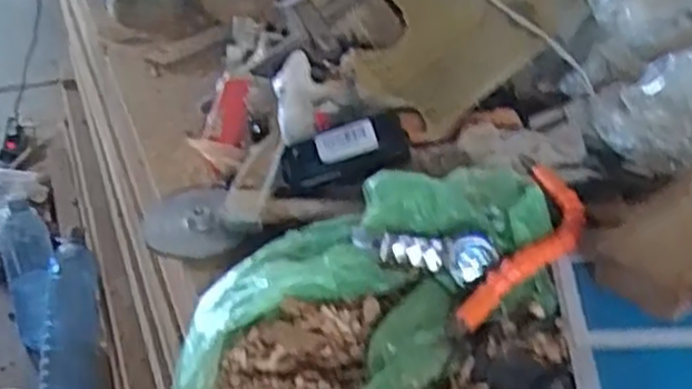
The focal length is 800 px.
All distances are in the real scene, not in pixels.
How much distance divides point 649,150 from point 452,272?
22.7 centimetres

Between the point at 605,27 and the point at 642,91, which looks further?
the point at 605,27

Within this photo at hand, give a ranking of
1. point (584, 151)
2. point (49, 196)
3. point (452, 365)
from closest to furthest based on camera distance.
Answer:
point (452, 365) → point (584, 151) → point (49, 196)

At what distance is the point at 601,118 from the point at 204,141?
0.362m

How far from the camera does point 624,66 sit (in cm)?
78.4

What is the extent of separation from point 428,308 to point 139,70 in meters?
0.628

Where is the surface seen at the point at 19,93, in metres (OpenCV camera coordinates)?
(-1.046, -0.323, 2.551)

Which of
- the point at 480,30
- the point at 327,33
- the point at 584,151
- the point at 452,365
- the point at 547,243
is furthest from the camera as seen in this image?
the point at 327,33

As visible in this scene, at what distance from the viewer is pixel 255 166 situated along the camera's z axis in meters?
0.687

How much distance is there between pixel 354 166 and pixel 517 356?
0.783 feet

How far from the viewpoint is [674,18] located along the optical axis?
0.764 m

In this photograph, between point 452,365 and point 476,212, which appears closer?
point 452,365

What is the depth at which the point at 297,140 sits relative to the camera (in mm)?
731

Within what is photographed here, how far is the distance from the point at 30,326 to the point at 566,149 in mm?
1108

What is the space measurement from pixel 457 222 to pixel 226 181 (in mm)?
225

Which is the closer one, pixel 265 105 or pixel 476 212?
pixel 476 212

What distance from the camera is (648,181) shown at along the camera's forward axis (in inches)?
25.79

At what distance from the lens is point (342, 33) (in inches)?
34.88

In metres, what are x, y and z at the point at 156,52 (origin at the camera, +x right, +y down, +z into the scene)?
(-0.248, -0.185, 1.041)

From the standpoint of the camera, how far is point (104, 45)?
1.089 metres

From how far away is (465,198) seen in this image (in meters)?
0.593

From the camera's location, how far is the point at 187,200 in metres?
0.693

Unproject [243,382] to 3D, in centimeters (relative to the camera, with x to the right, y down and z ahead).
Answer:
(-6.3, 11.6, 49.2)
